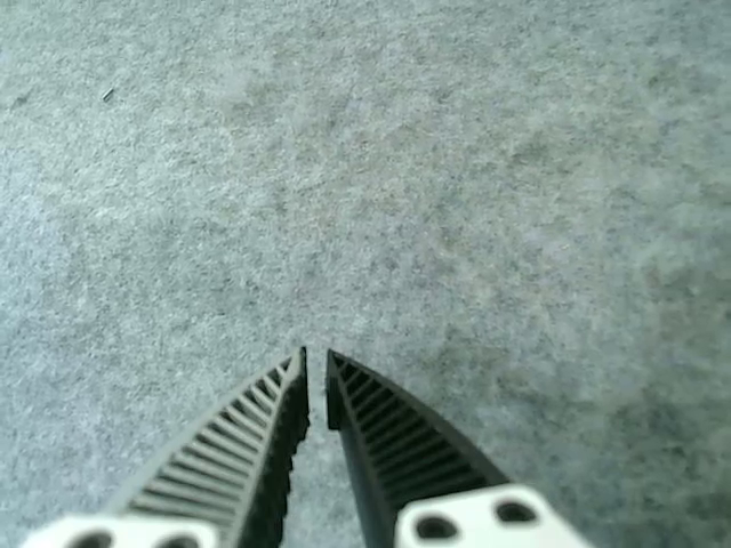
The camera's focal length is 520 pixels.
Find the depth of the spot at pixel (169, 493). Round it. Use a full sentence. The spot at pixel (169, 493) appears at a camera distance of 8 centimetres.
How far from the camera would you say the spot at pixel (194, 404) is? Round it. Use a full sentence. From the viewpoint of this photo, the spot at pixel (194, 404) is 17 centimetres away.
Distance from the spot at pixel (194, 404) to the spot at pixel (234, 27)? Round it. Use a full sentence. The spot at pixel (194, 404) lies at a distance from the spot at pixel (234, 27) of about 15 centimetres.
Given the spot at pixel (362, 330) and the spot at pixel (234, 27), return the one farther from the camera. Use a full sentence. Depth comparison of the spot at pixel (362, 330) and the spot at pixel (234, 27): the farther is the spot at pixel (234, 27).
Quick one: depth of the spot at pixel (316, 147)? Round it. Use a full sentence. The spot at pixel (316, 147) sits 19 centimetres from the camera.
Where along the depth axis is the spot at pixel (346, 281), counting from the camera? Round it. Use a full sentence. The camera sees the spot at pixel (346, 281) at a depth of 17 centimetres.
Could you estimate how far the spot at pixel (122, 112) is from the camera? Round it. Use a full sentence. The distance from the camera to the spot at pixel (122, 112) is 21 centimetres.
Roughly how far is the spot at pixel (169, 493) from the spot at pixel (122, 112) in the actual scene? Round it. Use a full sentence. A string stretched from the spot at pixel (169, 493) to the spot at pixel (122, 112) would measure 17 centimetres.
